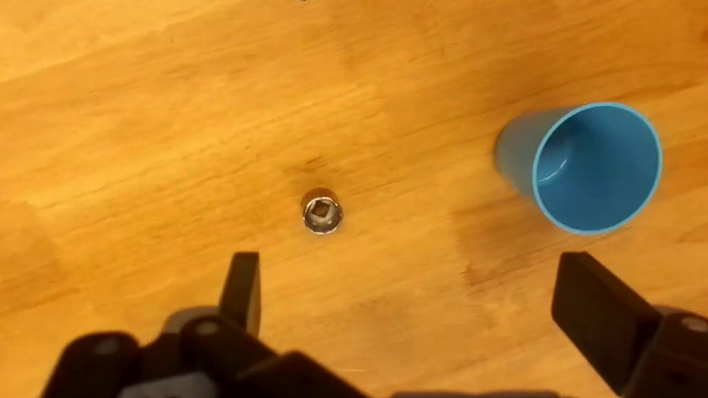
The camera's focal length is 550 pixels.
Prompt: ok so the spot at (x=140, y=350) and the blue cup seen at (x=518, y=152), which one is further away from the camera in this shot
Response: The blue cup seen at (x=518, y=152) is further away.

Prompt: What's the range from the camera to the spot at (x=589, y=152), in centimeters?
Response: Approximately 38.3 centimeters.

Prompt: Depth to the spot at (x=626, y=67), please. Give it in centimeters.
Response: About 39.9 centimeters from the camera.

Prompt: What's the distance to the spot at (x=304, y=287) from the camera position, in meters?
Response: About 0.409 meters.

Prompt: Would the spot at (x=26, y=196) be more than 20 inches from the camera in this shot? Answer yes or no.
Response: No.

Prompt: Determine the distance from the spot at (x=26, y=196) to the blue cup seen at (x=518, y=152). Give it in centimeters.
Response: Close to 33.1 centimeters.

